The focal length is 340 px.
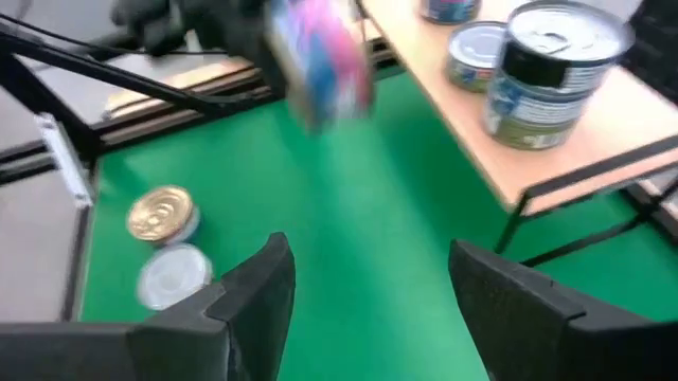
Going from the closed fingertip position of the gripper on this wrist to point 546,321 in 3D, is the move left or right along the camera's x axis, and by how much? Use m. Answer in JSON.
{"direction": "right", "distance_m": 0.029}

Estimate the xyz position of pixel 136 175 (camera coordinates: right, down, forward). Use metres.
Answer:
(-0.347, -0.029, 0.570)

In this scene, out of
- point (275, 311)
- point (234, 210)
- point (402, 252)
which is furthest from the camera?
point (234, 210)

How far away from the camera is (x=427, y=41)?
43.0cm

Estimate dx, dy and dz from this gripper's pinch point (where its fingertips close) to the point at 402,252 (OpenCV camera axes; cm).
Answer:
(6.3, 5.7, 32.5)

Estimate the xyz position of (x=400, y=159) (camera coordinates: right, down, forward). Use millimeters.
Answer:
(86, -50, 518)

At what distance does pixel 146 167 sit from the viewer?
57.6cm

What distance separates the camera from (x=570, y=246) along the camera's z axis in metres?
0.409

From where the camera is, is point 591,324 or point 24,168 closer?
point 591,324

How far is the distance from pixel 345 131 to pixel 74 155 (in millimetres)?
437

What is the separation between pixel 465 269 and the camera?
0.323ft

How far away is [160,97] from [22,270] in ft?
1.052

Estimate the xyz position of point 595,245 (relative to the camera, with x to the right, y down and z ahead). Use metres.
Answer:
(0.301, 0.063, 0.406)

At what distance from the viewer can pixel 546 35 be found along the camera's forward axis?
10.14 inches

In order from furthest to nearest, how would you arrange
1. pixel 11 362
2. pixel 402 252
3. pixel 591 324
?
pixel 402 252 → pixel 591 324 → pixel 11 362

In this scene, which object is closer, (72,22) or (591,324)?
(591,324)

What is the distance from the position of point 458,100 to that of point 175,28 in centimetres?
27.0

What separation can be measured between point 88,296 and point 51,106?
0.965ft

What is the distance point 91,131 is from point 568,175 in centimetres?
69.1

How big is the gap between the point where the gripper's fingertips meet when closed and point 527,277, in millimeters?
45

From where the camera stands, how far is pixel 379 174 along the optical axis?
0.508 metres

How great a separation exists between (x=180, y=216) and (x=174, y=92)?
0.237 meters

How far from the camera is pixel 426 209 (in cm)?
46.4

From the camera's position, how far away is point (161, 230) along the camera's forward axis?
45.0 centimetres

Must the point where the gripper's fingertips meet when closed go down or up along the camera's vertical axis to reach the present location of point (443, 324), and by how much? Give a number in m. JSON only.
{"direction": "down", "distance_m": 0.127}

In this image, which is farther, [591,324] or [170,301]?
[170,301]

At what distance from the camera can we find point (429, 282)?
0.407 metres
